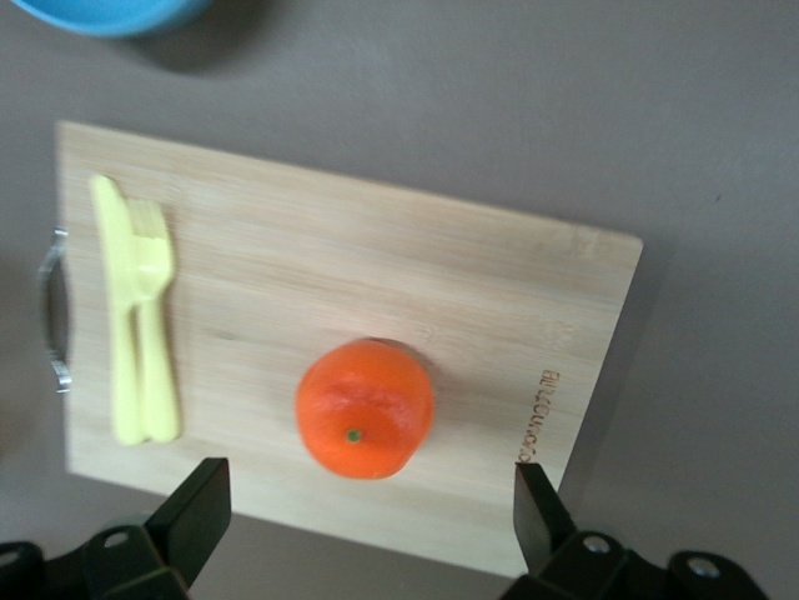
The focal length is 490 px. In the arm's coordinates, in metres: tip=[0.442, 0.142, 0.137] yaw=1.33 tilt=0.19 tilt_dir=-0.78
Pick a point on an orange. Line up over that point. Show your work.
Orange: at (365, 408)
Where the gripper would land: (400, 379)
Offset right in the picture: about -0.017 m
Offset up in the picture: about -0.010 m
Picture right, in the arm's axes = (cos(yaw), sin(yaw)) = (cos(1.33), sin(1.33)) = (0.238, 0.971)
Picture up, in the arm's axes = (-sin(yaw), cos(yaw)) = (-0.971, 0.238)
Move = offset right * picture right + offset up * picture up = -0.017 * (0.238, 0.971) + (-0.010) * (-0.971, 0.238) = (0.006, -0.019) m
New position = tip + move = (0.442, 0.142) + (0.006, -0.019) = (0.448, 0.123) m
Length of the move = sqrt(0.006^2 + (-0.019)^2) = 0.01992 m
Lined up already (within 0.02 m)? 0.01992 < 0.02, so yes
